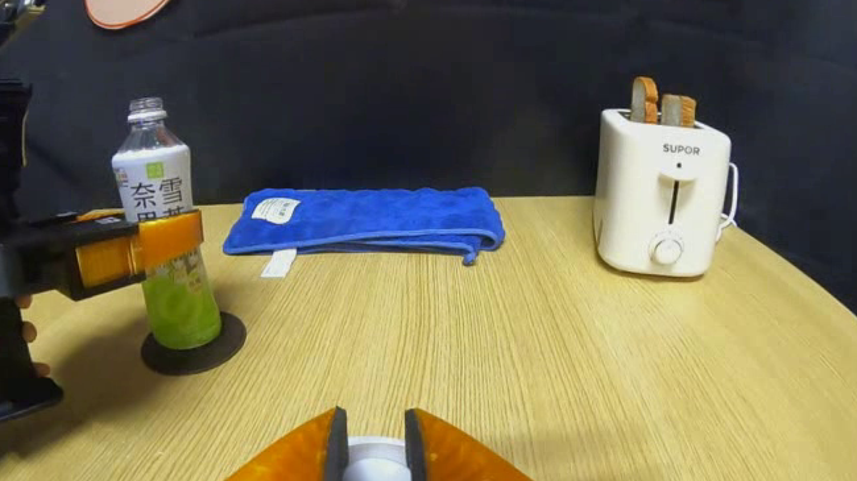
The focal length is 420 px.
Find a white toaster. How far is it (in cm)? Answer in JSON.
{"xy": [663, 187], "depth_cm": 32.0}
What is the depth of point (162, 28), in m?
0.553
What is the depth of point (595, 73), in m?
0.493
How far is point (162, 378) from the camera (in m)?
0.275
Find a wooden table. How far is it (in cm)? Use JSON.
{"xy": [578, 364], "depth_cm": 26.2}
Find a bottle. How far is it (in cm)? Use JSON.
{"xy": [156, 178], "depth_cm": 24.2}
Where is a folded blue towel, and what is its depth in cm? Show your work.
Position in the image: (367, 220)
Opposite edges: (234, 226), (502, 226)
Apparent size = 502 - 234 = 268 px
Physical size ≈ 34.9 cm
Depth = focal length × physical size / apparent size = 420 × 34.9 / 268 = 54.7 cm
